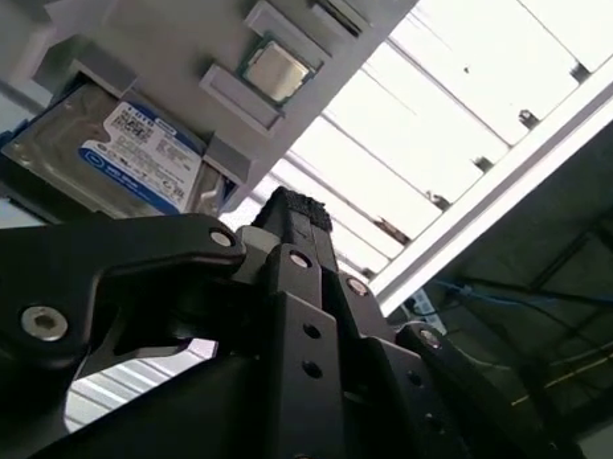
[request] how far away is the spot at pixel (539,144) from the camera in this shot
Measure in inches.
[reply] About 14.9 in.
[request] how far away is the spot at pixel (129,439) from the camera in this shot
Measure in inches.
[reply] About 2.5 in.
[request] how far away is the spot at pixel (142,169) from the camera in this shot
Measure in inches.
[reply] About 10.7 in.
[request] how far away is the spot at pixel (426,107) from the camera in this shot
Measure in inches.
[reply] About 14.4 in.
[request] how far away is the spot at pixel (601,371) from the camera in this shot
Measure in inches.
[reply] About 61.5 in.
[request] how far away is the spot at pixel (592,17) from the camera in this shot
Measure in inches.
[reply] About 13.4 in.
